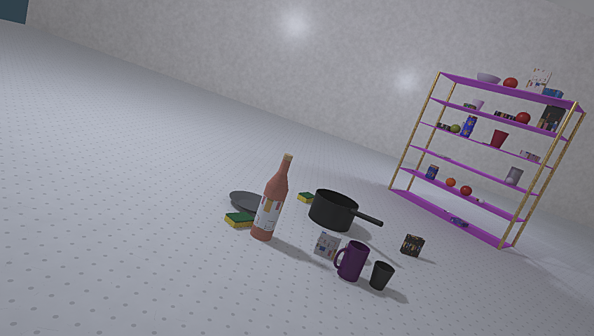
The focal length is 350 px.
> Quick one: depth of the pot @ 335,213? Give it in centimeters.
Maybe 146 centimetres.
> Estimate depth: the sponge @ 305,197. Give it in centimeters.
Around 169 centimetres.
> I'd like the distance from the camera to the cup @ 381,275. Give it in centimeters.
Looks like 110 centimetres.
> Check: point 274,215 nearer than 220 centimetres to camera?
yep
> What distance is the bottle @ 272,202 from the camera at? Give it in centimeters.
The depth is 114 centimetres.
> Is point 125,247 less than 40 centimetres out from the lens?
nope
